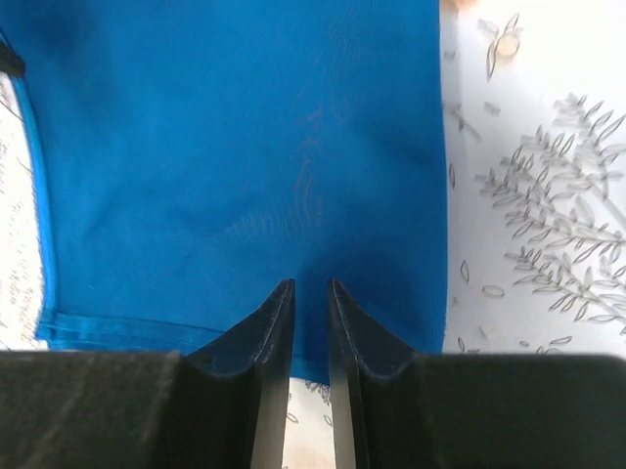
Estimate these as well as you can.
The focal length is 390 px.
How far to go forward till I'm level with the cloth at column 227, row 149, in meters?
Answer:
Around 0.067 m to go.
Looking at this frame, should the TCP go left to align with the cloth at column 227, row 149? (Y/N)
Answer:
Y
